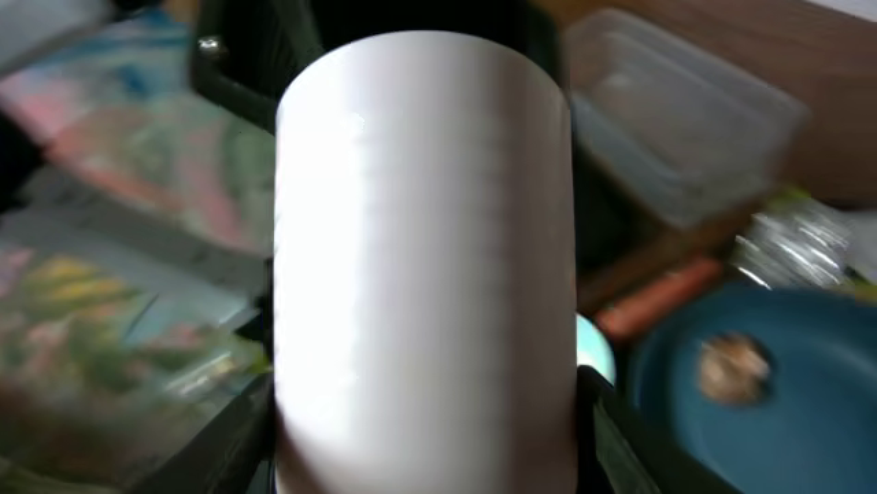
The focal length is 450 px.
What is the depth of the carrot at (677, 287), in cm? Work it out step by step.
True span ≈ 13.1 cm
Edges: (605, 331), (720, 262)
Span in pixels = √((720 - 605)² + (331 - 262)²) = 134 px
Distance from the camera = focal length × true span / span in pixels = 450 × 13.1 / 134 = 44.0 cm
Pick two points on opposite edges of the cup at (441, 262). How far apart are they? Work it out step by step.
True span ≈ 6.0 cm
Edges: (274, 262), (574, 262)
Span in pixels = 574 - 274 = 300 px
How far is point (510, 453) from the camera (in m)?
0.073
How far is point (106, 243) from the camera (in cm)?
34.7
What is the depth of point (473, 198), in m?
0.075
